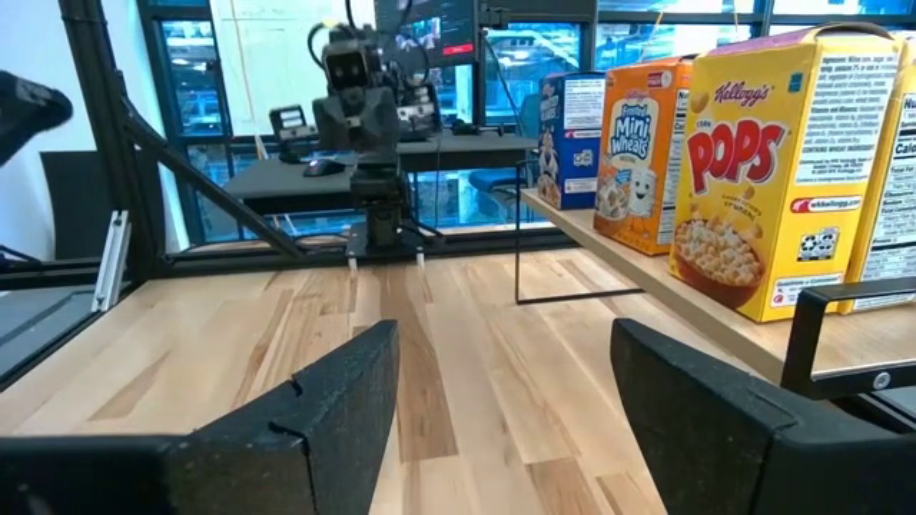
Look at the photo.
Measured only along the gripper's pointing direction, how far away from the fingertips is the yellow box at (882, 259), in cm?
8.9
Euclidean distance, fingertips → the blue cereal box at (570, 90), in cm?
34.4
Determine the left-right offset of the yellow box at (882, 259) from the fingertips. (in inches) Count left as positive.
-6.6
